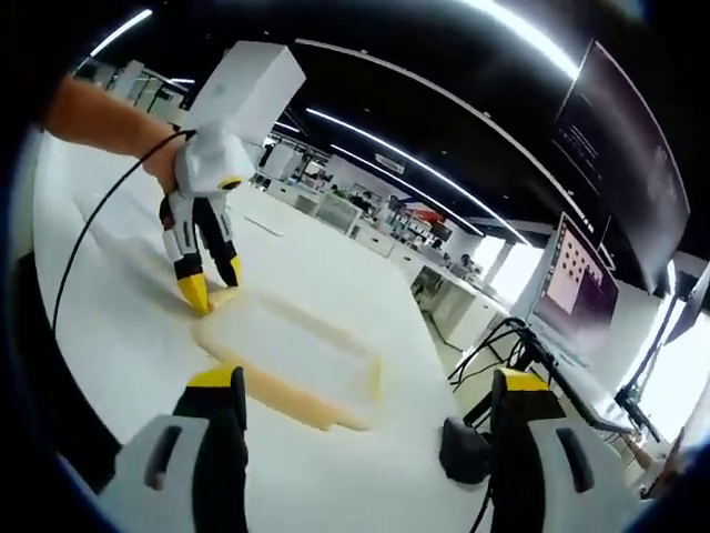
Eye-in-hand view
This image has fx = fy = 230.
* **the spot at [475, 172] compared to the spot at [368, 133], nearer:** the spot at [475, 172]
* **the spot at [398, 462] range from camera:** 15.9 centimeters
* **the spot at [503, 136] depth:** 208.0 centimeters
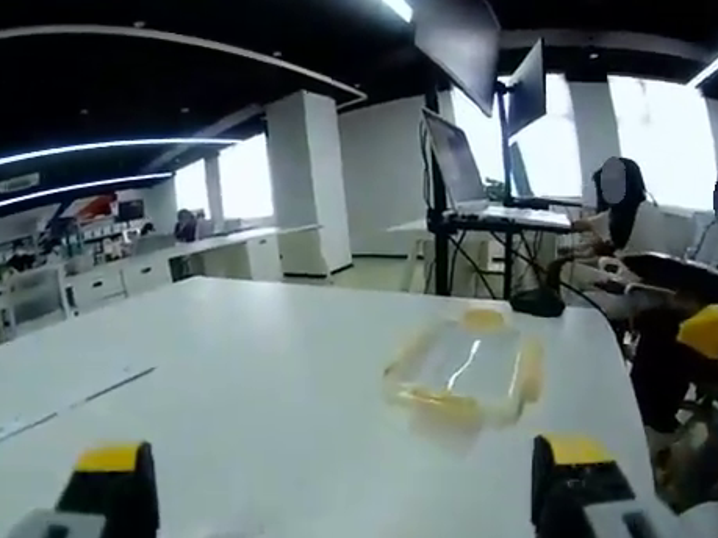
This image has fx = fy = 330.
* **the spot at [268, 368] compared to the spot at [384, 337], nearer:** the spot at [268, 368]
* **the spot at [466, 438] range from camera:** 22.8 centimeters
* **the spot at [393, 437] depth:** 24.2 centimeters
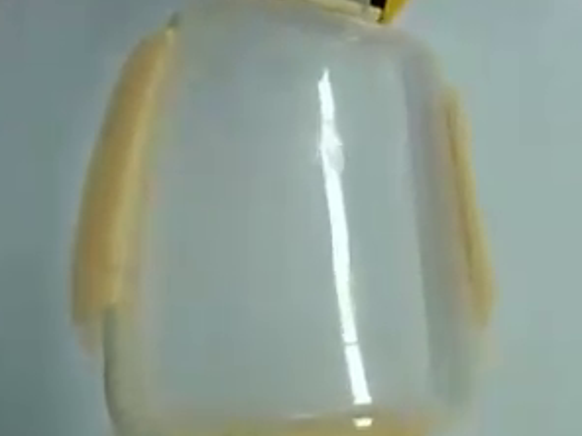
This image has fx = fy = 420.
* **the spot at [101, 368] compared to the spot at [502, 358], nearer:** the spot at [101, 368]
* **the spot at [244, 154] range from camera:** 16.1 centimeters
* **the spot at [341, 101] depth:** 18.5 centimeters
